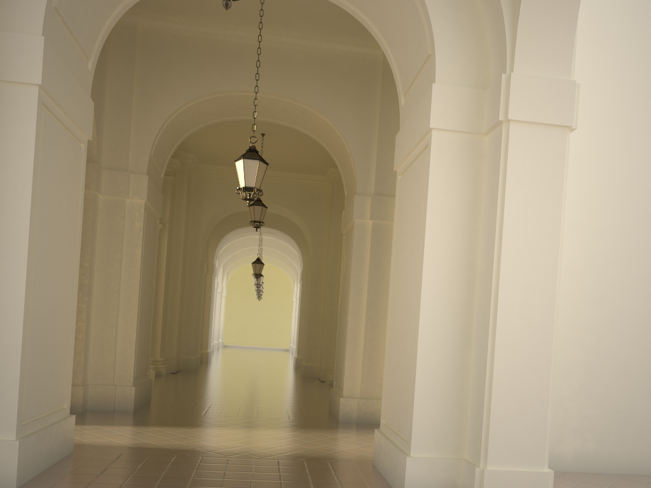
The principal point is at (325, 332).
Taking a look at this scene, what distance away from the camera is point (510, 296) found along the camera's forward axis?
16.5 feet

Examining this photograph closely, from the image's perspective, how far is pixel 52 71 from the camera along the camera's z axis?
16.8 feet

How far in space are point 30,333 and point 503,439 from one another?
4.43m

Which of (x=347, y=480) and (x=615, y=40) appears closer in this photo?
(x=347, y=480)

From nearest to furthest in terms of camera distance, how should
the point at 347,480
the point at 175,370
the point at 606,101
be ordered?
the point at 347,480 < the point at 606,101 < the point at 175,370

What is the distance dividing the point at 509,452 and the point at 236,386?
402 inches

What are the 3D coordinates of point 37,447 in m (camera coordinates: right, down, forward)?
(-2.75, 1.10, 5.32)

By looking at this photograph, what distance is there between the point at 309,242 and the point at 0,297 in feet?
48.1

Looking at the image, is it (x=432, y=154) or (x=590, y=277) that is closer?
(x=432, y=154)

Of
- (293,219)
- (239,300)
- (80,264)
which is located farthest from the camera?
(239,300)

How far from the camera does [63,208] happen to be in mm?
5719

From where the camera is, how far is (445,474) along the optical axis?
5341mm

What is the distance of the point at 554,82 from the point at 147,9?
7032 millimetres

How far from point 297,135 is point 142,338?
732 cm

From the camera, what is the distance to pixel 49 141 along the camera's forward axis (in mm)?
5250

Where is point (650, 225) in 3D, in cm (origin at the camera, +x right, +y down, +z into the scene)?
(416, -137, 711)

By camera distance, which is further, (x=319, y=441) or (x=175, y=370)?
(x=175, y=370)

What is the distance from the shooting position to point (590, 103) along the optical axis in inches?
276

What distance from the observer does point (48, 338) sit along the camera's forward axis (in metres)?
5.56

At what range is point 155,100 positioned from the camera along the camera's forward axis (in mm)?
9414

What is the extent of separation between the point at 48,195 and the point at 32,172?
40cm

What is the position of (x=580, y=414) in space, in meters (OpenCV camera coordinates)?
(3.22, 1.03, 7.03)

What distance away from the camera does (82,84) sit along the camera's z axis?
19.8 feet
